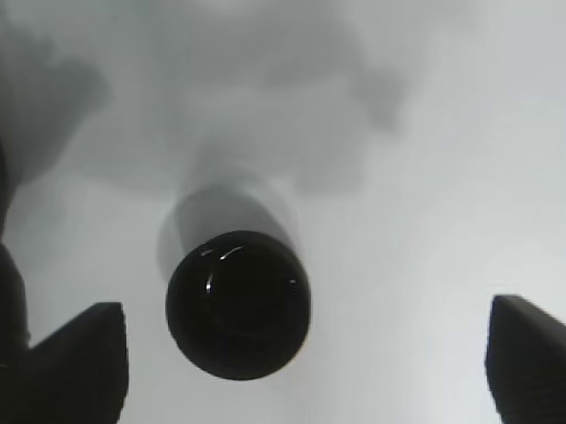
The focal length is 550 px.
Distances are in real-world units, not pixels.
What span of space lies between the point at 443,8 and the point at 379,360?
0.489 ft

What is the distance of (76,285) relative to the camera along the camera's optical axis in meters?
0.242

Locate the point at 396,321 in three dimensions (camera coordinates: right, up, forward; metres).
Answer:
(0.049, -0.047, 0.238)

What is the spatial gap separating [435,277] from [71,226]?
0.155 m

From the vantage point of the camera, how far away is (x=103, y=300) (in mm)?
244

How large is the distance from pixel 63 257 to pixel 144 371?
62mm

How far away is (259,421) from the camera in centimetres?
25.4

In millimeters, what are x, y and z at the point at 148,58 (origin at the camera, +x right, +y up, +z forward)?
(-54, 62, 221)

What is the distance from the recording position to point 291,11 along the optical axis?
21.5cm

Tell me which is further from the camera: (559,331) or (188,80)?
(188,80)

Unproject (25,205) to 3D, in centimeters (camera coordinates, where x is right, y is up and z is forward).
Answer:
(-10.8, 0.3, 23.5)

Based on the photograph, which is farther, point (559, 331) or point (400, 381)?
point (400, 381)

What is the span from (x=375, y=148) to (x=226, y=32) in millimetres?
76

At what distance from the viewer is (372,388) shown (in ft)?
0.809

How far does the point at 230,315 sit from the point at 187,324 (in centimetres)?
1.8

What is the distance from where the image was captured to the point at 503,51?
0.696ft

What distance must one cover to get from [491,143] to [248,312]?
12.1cm

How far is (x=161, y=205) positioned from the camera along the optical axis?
0.231 metres

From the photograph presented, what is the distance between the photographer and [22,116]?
0.228 meters

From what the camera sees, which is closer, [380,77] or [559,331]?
[559,331]

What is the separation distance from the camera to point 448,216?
22.6 cm
